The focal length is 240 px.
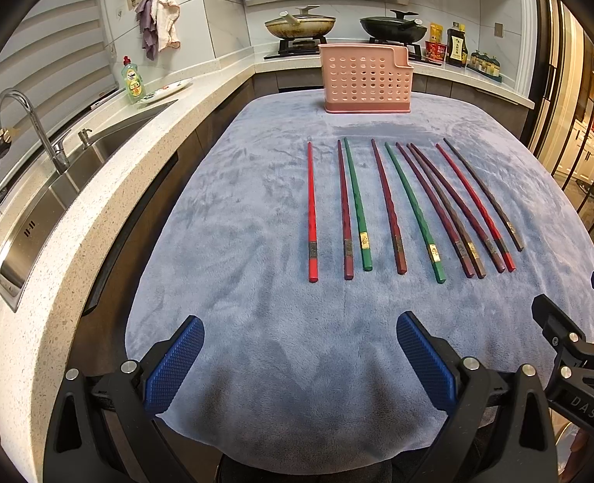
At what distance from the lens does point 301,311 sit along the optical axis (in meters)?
0.183

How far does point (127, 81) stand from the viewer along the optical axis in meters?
0.599

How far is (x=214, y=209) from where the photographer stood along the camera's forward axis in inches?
10.85

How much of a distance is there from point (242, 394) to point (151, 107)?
0.699 metres

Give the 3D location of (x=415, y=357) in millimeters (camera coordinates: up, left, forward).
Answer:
(-52, -53, 88)

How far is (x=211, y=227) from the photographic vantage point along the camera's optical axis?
256 millimetres

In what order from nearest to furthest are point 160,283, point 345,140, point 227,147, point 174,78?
point 160,283 < point 345,140 < point 227,147 < point 174,78

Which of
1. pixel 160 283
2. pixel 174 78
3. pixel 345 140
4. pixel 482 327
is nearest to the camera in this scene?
pixel 482 327

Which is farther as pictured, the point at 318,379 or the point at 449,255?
the point at 449,255

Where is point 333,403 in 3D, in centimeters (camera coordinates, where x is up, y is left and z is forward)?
(-11.1, -2.5, 13.5)

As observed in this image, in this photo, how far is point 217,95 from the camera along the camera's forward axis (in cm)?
46.9

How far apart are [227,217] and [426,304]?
22.2 cm

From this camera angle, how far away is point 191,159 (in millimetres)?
423

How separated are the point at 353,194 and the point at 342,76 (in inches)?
10.88

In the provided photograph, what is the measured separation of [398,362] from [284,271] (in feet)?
0.402

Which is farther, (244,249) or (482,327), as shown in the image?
(244,249)

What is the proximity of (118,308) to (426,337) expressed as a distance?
0.310 meters

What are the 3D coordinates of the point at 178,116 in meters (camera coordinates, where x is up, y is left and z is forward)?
(0.233, 0.219, 0.358)

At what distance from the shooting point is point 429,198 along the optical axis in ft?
0.807

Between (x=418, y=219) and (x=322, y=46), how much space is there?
1.141 feet

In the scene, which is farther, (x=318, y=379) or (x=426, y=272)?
(x=426, y=272)

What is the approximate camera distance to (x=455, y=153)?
0.985 ft

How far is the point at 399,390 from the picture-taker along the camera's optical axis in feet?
0.433
